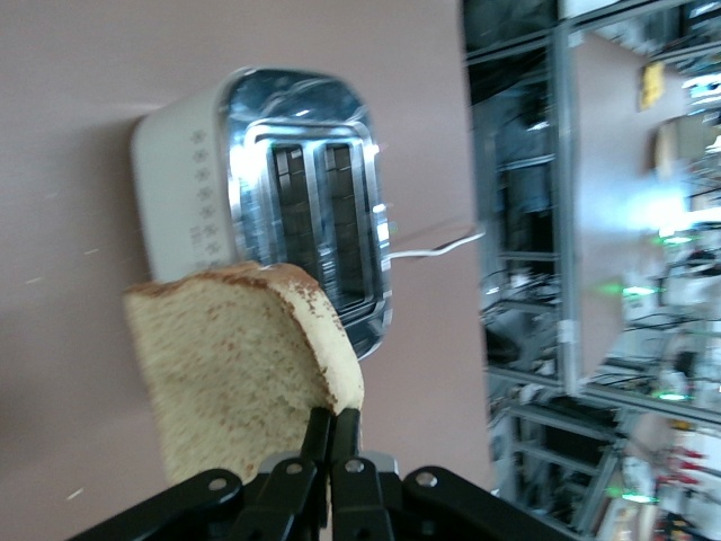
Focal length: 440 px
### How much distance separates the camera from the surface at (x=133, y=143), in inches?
15.3 in.

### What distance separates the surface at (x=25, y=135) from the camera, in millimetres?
346 mm.

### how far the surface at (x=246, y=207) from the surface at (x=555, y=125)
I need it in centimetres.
127.1 cm.

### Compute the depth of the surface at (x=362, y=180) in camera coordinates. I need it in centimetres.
38.6 cm.

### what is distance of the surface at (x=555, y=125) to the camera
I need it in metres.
1.309 m.

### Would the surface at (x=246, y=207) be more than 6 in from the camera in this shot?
Yes.

